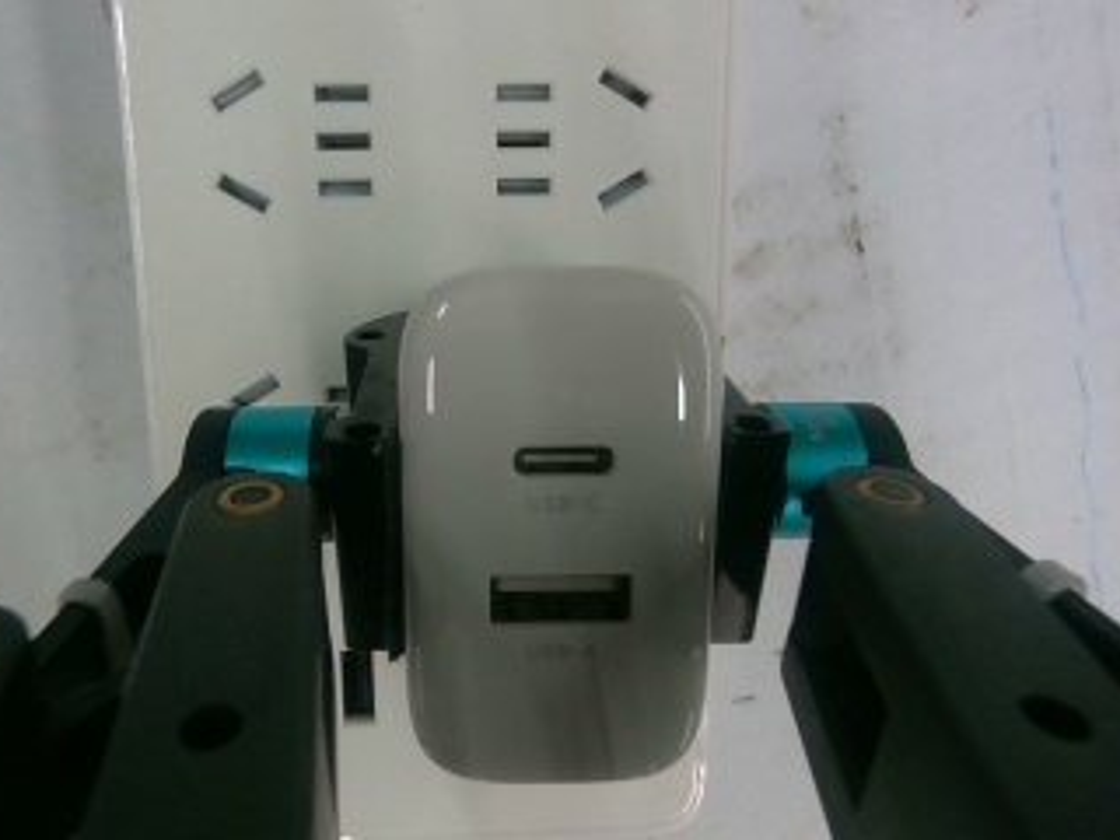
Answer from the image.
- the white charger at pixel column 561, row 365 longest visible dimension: 5.7 cm
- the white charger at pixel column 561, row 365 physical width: 3.3 cm
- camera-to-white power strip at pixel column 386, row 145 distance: 10.7 cm
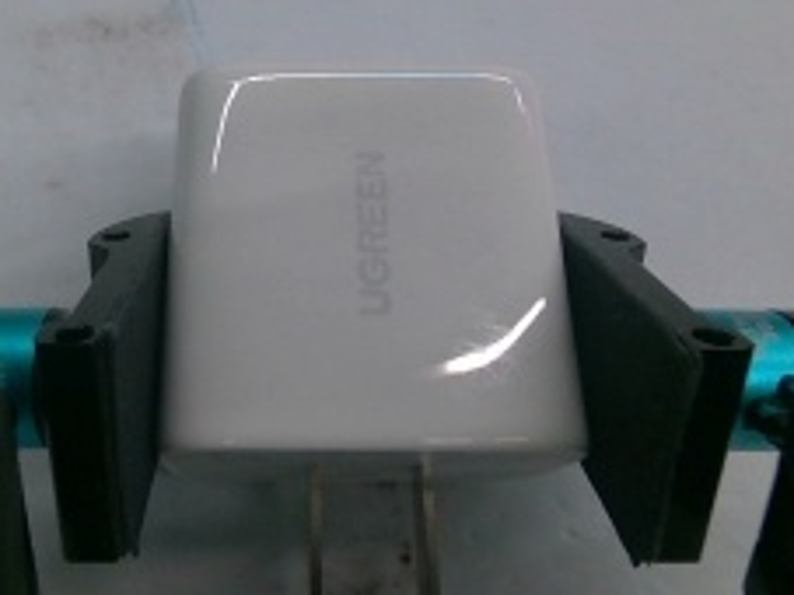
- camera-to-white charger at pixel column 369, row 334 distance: 7.6 cm
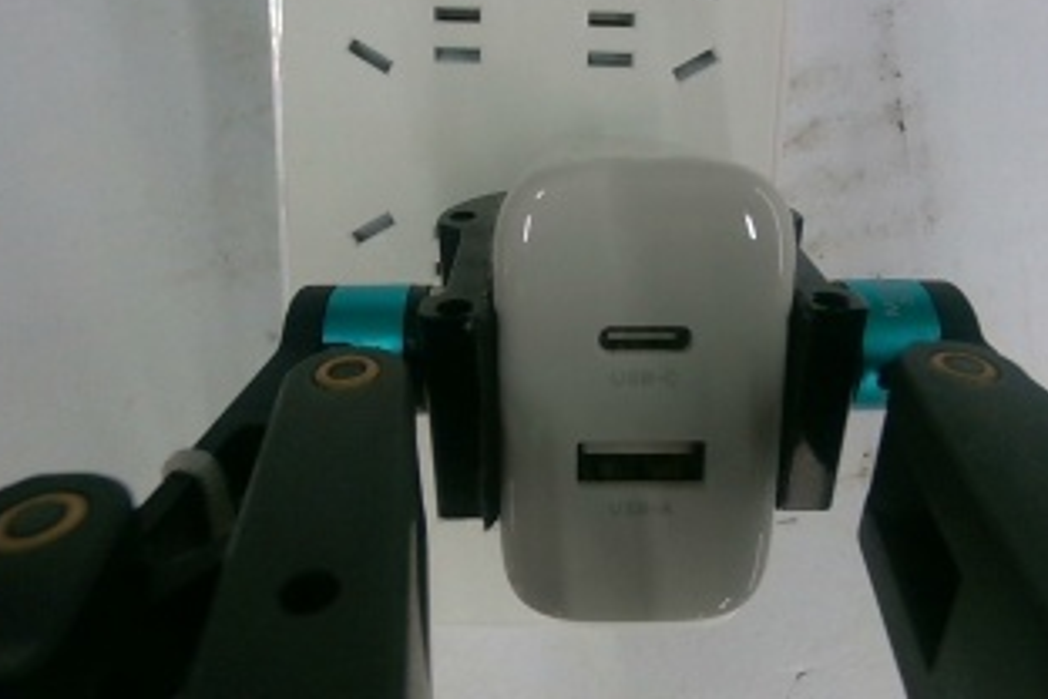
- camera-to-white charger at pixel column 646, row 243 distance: 8.3 cm
